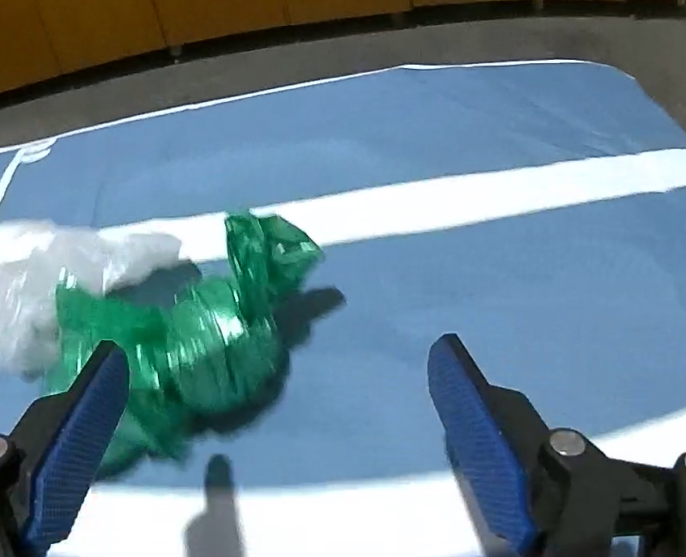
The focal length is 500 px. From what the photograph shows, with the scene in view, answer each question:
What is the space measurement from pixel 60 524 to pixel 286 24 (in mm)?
1499

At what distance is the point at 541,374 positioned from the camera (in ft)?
0.53

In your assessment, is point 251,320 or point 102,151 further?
point 102,151

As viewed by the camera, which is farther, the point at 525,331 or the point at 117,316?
the point at 525,331

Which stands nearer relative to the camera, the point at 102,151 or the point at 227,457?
the point at 227,457

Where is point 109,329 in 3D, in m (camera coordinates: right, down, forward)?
(-0.071, 0.017, 0.143)

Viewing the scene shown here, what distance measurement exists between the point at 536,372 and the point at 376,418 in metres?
0.06

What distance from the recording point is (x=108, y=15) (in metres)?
1.21

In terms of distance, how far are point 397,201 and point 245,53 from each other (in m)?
1.36

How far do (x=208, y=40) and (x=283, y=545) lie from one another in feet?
5.09

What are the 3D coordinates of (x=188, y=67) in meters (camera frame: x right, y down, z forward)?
(-0.464, -0.639, 1.372)

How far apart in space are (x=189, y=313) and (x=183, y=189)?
11.3cm

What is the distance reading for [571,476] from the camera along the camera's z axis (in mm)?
73

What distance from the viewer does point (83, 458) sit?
0.273 feet

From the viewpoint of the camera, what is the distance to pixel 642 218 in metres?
0.20

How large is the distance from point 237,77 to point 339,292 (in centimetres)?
126.6

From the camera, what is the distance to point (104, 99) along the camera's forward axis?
1.31 m

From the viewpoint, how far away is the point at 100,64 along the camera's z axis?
4.547 feet

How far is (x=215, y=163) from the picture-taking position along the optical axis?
0.25 metres

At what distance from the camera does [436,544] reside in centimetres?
13.1

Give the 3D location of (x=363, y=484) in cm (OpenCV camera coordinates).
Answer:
(0.8, 6.4, 14.6)

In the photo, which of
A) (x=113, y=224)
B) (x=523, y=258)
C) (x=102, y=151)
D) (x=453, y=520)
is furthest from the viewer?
(x=102, y=151)

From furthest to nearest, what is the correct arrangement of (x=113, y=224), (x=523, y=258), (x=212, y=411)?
(x=113, y=224) → (x=523, y=258) → (x=212, y=411)
